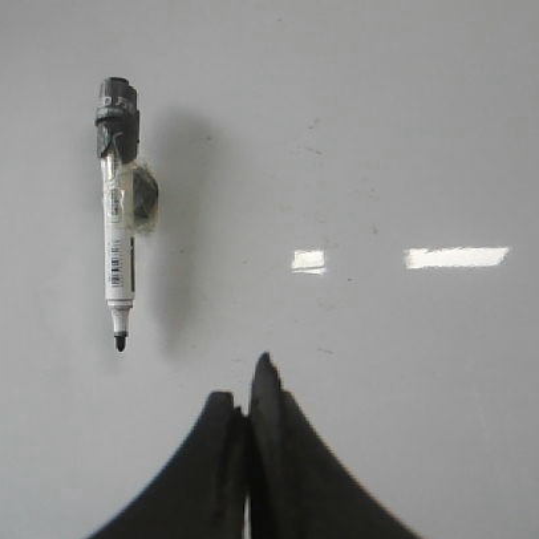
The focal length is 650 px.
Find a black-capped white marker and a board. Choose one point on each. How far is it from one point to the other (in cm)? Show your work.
Black-capped white marker: at (117, 213), depth ≈ 33.2 cm
Board: at (465, 120), depth ≈ 35.6 cm
Offset in the image plane ≈ 19.1 cm
Depth offset = 35.6 - 33.2 = 2.4 cm
Distance = sqrt(offset in the image plane^2 + depth offset^2) = sqrt(19.1^2 + 2.4^2) = 19.3 cm
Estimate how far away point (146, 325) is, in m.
0.35
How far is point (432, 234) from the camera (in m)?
0.35
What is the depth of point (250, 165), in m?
0.36
